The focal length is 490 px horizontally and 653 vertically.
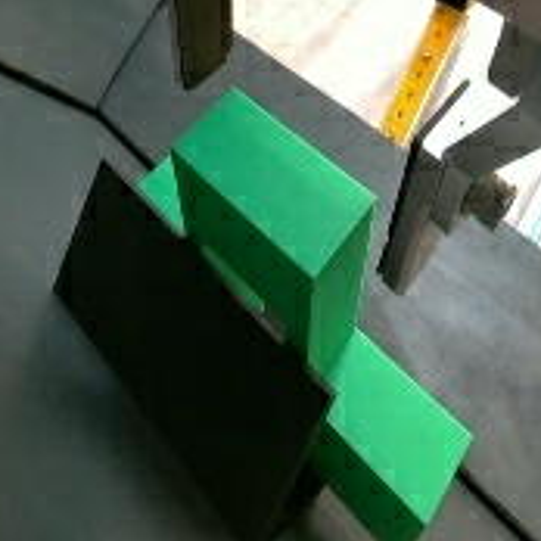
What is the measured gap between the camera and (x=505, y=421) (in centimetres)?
36.4

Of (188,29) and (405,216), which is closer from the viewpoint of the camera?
(405,216)

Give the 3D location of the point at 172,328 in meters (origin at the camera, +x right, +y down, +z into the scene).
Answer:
(-0.036, 0.016, 0.178)

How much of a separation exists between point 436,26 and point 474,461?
0.371 meters

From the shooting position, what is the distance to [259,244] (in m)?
0.145

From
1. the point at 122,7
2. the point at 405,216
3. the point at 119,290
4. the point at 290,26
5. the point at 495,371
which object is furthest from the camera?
the point at 290,26

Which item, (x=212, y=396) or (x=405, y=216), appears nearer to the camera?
(x=405, y=216)

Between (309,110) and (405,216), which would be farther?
(309,110)

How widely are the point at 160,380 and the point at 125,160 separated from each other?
32.0 cm

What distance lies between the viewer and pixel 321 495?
21.7 cm

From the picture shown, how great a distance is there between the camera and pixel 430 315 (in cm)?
40.6

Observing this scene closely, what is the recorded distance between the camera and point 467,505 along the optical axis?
0.320m

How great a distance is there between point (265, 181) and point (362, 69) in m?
0.508

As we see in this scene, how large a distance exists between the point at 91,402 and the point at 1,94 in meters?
0.294

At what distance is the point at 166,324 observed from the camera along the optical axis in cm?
18.0

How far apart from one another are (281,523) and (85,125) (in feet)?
1.269

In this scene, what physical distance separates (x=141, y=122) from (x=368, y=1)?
0.321 meters

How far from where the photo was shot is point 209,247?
175mm

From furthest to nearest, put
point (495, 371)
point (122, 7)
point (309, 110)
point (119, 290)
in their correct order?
point (122, 7) > point (309, 110) > point (495, 371) > point (119, 290)

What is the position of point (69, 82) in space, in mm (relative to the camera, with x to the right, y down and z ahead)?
(-205, -144, 488)

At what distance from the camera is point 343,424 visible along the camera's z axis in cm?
17.3

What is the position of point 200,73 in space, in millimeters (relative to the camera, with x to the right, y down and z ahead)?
(-23, -48, 155)

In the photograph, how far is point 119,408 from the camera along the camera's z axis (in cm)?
17.5
